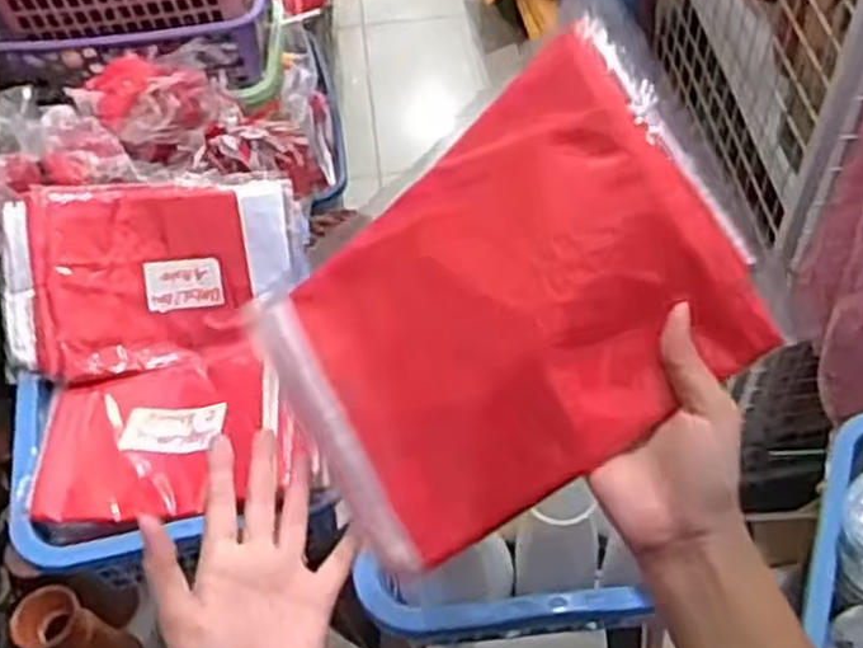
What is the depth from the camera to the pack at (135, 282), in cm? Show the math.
Edges: (2, 284), (305, 271)
Physical size parallel to the image plane ≈ 32.3 cm
Apparent size = √((305 - 2)² + (284 - 271)²) = 303 px
Focal length ≈ 910 px
Depth = focal length · physical size / apparent size = 910 · 32.3 / 303 = 97.0 cm
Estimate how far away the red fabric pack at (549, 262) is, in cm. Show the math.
Edges: (312, 434), (711, 161)
Physical size parallel to the image plane ≈ 24.9 cm
Apparent size = √((711 - 312)² + (434 - 161)²) = 483 px
Depth = focal length · physical size / apparent size = 910 · 24.9 / 483 = 46.9 cm
